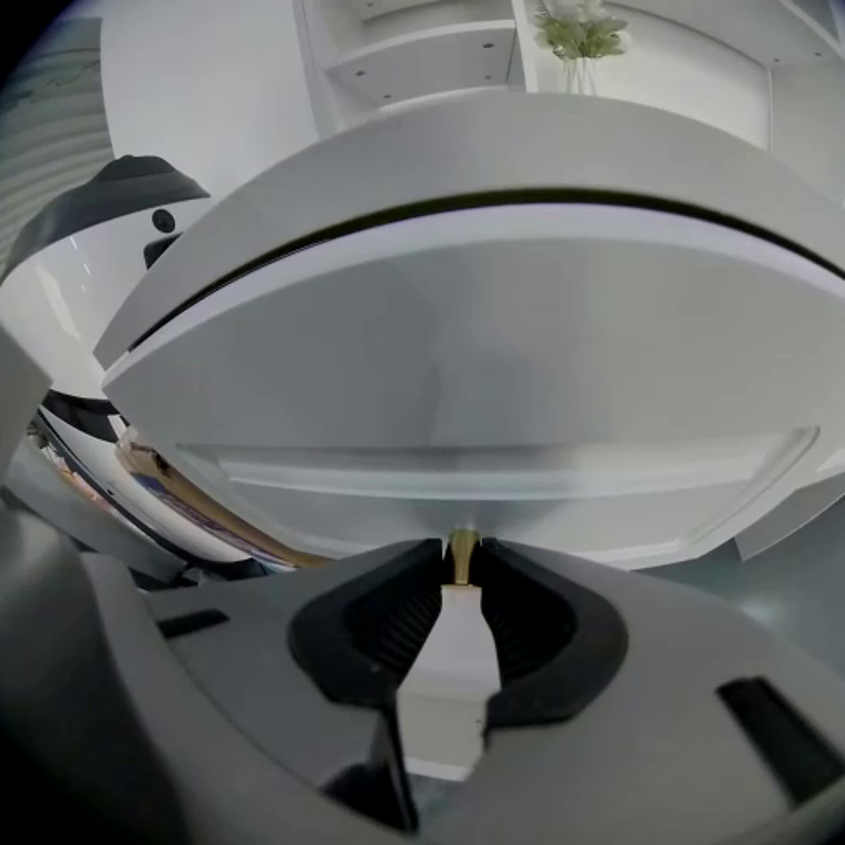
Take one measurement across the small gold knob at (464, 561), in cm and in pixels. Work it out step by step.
Actual span ≈ 2.1 cm
Edges: (464, 528), (464, 585)
Apparent span = 585 − 528 = 57 px
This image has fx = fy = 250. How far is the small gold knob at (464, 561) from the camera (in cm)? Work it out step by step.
Depth = focal length × actual span / apparent span = 250 × 2.1 / 57 = 9.2 cm
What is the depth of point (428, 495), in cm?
8.4
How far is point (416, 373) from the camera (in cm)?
5.3
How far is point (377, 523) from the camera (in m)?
0.109
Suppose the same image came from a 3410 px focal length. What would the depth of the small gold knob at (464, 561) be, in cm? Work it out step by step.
Depth = focal length × actual span / apparent span = 3410 × 2.1 / 57 = 125.6 cm
